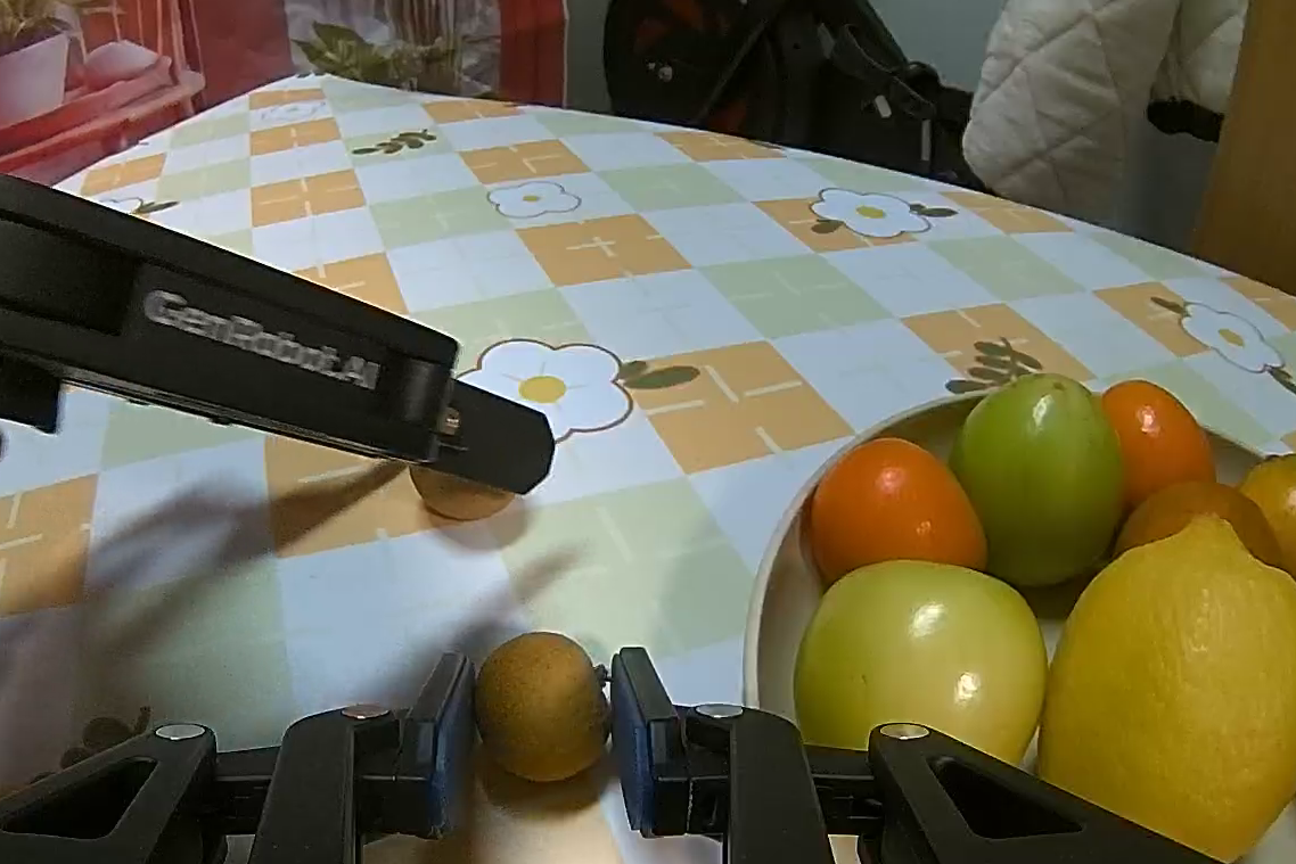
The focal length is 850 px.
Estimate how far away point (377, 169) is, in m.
0.41
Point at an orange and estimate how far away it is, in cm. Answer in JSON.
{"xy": [888, 500], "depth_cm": 16.0}
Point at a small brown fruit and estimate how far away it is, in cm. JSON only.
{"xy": [540, 712], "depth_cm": 12.7}
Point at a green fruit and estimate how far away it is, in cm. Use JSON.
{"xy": [933, 644], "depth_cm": 12.4}
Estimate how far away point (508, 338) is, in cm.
27.9
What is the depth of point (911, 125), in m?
0.87
